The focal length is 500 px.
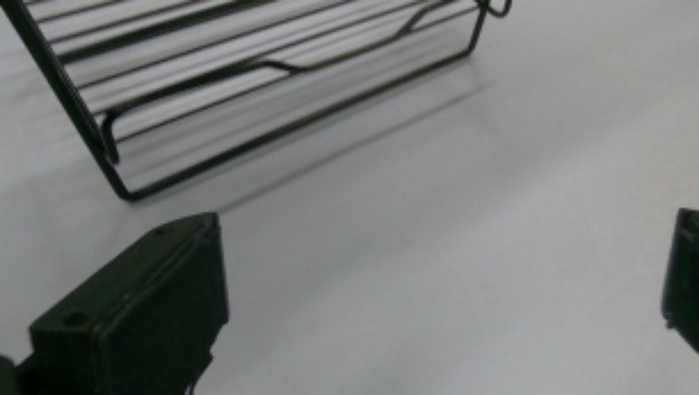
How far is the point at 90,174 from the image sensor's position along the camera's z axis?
0.22 meters

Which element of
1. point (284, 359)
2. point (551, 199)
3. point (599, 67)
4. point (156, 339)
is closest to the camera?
point (156, 339)

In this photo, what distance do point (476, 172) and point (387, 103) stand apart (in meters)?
0.06

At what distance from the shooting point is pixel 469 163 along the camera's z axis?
0.760 feet

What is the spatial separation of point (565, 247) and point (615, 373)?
0.177ft

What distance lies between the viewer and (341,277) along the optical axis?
19.3cm

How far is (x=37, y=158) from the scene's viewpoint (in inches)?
8.87

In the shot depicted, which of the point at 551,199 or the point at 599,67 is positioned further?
the point at 599,67

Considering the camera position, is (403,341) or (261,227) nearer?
(403,341)

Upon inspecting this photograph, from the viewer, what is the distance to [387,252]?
200 millimetres

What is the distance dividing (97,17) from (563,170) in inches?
10.46

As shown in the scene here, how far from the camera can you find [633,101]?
0.867ft

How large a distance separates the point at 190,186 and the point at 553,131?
0.18 m

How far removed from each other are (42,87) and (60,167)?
5.7 centimetres

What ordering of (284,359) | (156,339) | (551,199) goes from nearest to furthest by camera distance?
1. (156,339)
2. (284,359)
3. (551,199)

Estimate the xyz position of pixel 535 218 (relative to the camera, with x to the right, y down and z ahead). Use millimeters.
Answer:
(82, 9, 212)

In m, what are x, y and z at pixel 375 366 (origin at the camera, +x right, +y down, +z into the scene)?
(0.009, 0.059, 0.171)

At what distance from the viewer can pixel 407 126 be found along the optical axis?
24.6 cm

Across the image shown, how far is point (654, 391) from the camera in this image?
0.17m

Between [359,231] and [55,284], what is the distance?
0.371 feet

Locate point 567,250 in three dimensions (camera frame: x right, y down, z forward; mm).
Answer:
(93, 22, 202)

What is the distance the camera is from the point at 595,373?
0.17 metres

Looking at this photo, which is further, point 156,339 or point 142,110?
point 142,110
